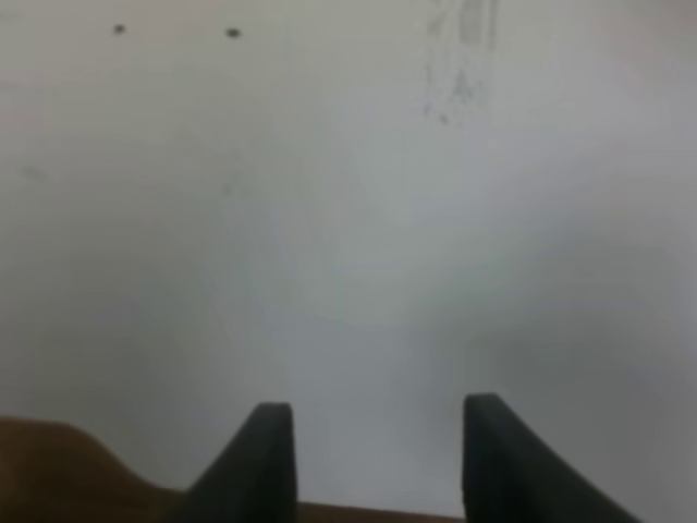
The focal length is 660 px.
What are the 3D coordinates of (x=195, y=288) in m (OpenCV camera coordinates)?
(-0.084, 0.014, 0.359)

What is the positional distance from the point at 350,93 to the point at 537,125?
112mm

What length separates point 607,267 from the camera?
14.24 inches

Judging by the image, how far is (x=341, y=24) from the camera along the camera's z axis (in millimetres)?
412

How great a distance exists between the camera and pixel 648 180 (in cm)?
37.8

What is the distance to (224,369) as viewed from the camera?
347 millimetres

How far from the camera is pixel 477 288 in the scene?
1.176 ft

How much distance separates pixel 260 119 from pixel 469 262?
148 millimetres

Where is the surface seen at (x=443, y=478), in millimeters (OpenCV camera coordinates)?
(46, 107, 329)

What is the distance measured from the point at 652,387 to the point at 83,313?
0.979ft

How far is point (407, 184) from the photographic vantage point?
0.378 m

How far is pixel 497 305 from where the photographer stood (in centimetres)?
35.6

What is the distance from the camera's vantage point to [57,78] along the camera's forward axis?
1.317 ft

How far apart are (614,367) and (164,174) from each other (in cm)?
26.6

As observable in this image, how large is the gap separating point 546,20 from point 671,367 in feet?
0.717

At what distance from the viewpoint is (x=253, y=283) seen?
1.183 feet

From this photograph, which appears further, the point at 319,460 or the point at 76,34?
the point at 76,34

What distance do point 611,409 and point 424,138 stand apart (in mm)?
178

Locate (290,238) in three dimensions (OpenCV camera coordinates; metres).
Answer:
(-0.034, -0.014, 0.368)
